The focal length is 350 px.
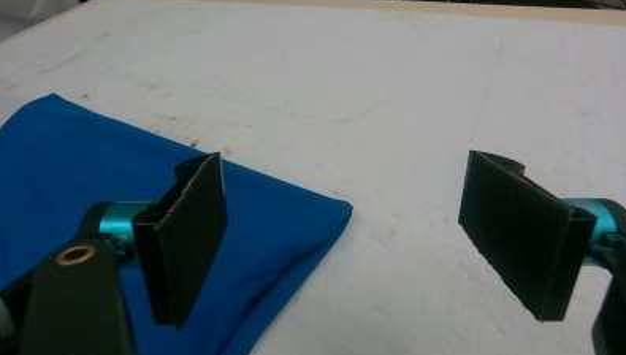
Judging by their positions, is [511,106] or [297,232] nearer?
[297,232]

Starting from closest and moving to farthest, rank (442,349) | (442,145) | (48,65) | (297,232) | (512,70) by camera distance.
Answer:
(442,349)
(297,232)
(442,145)
(512,70)
(48,65)

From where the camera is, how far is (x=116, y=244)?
7.6 centimetres

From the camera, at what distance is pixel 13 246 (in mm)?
219

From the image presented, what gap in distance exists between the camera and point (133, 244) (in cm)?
7.5

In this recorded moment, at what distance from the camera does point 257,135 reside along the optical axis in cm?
26.3

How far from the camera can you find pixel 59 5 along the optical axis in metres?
1.61

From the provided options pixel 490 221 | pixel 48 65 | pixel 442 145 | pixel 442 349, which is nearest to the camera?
pixel 490 221

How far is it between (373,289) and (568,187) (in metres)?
0.12

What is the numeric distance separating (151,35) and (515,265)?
0.49 meters

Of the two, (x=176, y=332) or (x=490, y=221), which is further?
(x=176, y=332)

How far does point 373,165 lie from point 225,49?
24.3 cm

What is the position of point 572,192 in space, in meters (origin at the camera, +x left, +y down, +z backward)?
(-0.143, 0.008, -0.190)

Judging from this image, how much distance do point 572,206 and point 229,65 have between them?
1.095 feet

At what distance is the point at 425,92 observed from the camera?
0.27m

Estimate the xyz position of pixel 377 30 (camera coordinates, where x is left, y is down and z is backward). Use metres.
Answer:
(-0.067, -0.151, -0.353)

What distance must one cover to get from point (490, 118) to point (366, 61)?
0.12 meters

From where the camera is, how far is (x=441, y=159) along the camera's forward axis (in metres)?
0.22

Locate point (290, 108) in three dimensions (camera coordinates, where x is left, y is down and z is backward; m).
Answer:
(0.018, -0.057, -0.282)

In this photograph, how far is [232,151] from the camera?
0.839 ft

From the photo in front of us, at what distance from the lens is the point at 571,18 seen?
0.32 meters

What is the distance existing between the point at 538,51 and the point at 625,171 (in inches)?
5.52

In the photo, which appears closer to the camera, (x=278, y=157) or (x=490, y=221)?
(x=490, y=221)
